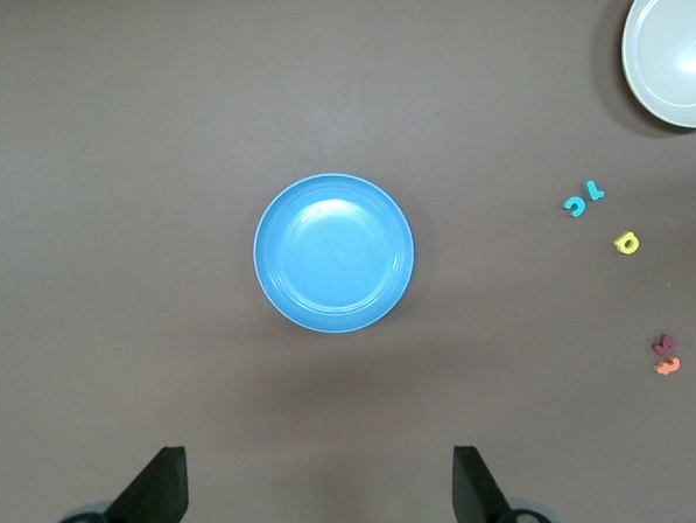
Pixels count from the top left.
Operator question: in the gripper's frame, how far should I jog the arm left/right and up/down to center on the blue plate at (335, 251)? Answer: Left by 0.9 centimetres, up by 6.9 centimetres
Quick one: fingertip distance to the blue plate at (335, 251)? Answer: Approximately 42.3 centimetres
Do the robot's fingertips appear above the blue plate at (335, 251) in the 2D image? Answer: No
